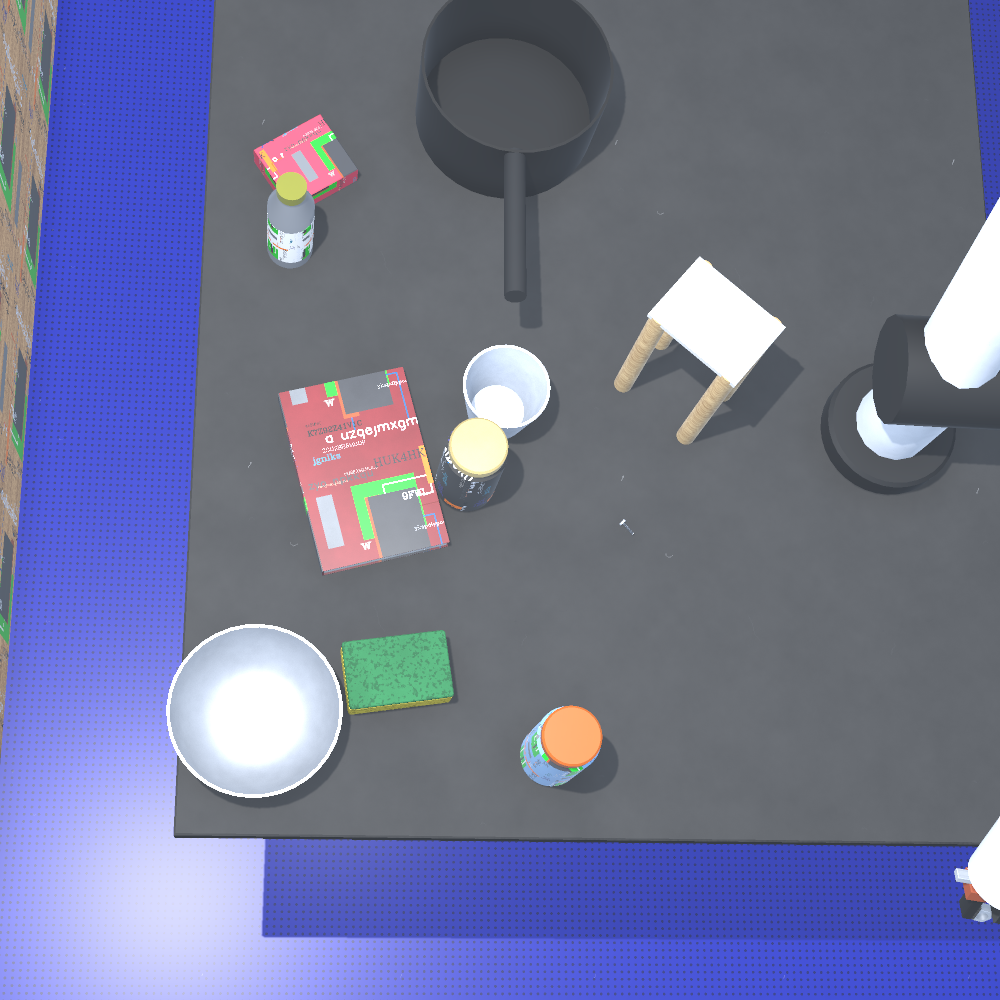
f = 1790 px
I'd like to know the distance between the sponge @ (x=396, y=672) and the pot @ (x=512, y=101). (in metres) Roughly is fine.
0.7

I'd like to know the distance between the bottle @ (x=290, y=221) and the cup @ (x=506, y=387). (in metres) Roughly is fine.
0.3

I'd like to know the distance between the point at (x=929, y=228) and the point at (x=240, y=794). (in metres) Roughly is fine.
1.0

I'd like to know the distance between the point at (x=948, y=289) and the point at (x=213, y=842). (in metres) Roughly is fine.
1.4

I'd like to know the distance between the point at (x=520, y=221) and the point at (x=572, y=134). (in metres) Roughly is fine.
0.2

